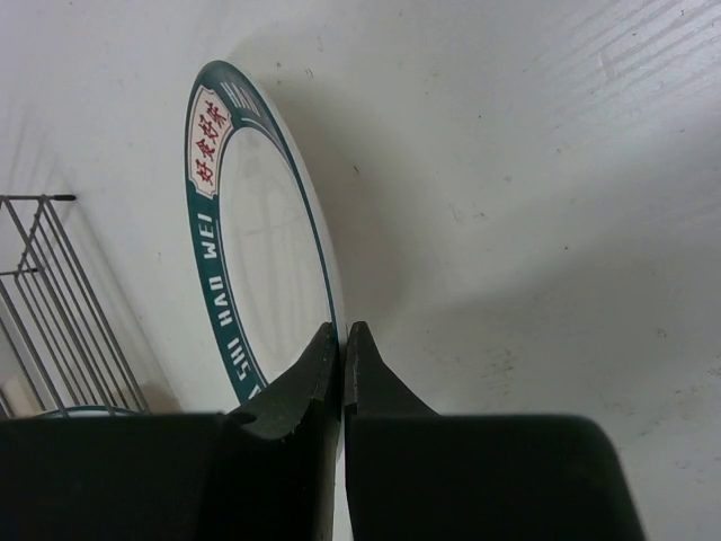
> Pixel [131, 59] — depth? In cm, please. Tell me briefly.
Roughly 26.5cm.
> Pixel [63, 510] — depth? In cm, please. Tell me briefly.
Roughly 3.0cm.
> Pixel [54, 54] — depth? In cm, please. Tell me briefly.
Roughly 32.5cm.
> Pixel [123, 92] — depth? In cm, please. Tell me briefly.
Roughly 28.2cm.
